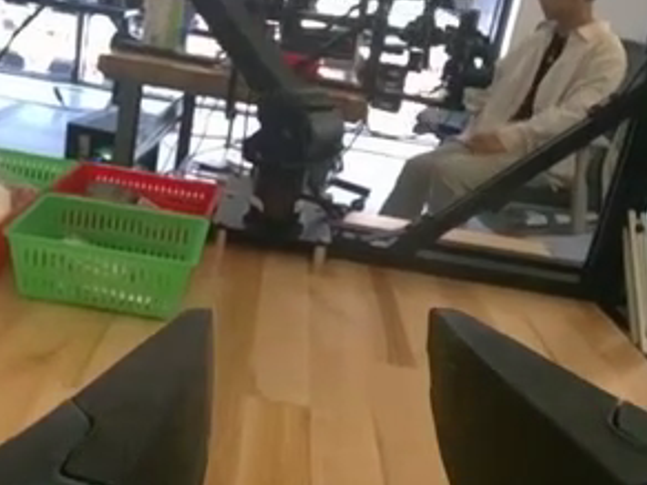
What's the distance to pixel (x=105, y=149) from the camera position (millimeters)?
2621
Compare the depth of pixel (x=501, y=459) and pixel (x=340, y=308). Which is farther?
pixel (x=340, y=308)
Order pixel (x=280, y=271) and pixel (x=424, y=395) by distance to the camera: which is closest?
pixel (x=424, y=395)
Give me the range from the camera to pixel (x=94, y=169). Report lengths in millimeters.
739
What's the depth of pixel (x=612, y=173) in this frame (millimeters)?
766
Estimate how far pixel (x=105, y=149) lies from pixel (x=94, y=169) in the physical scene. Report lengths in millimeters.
1987
